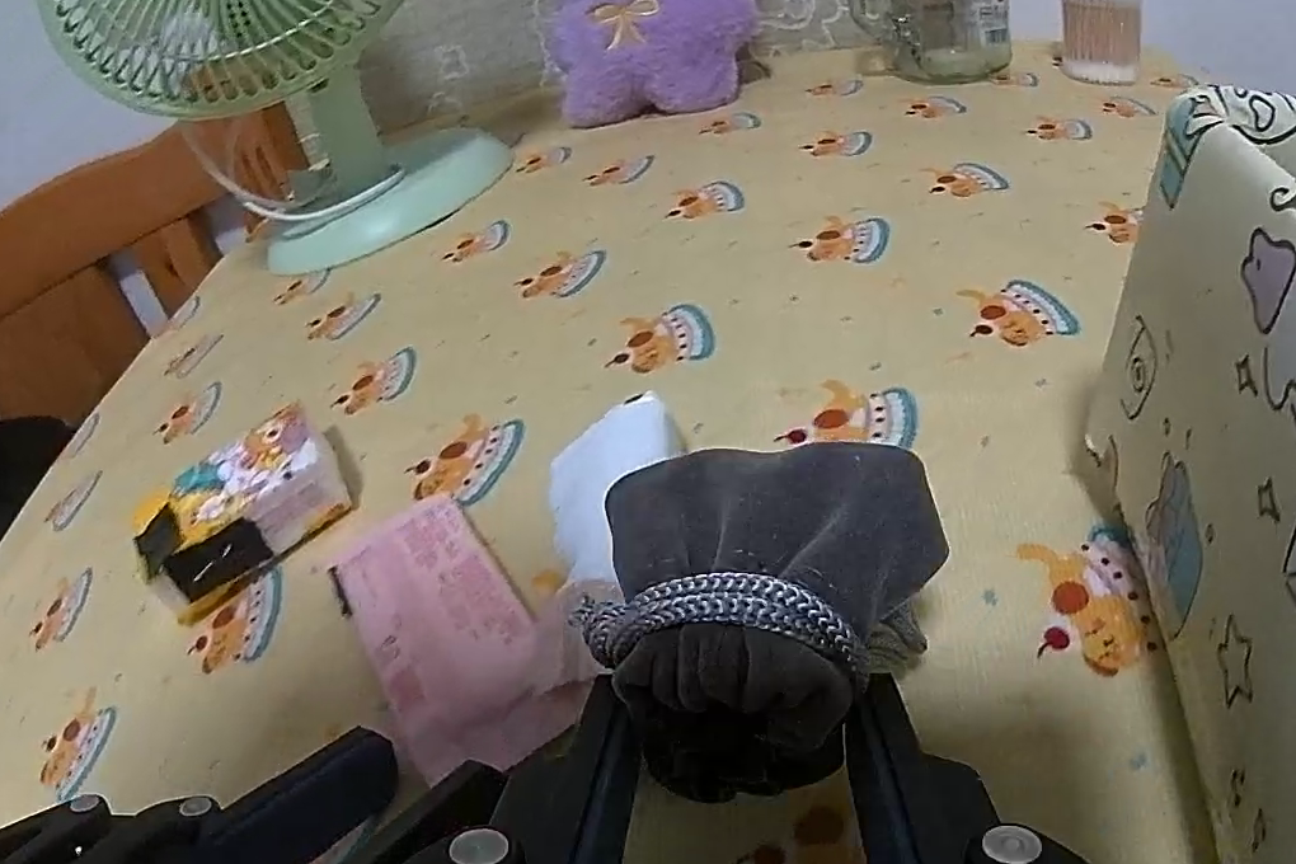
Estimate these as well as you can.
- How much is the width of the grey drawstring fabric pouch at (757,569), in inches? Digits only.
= 1.9
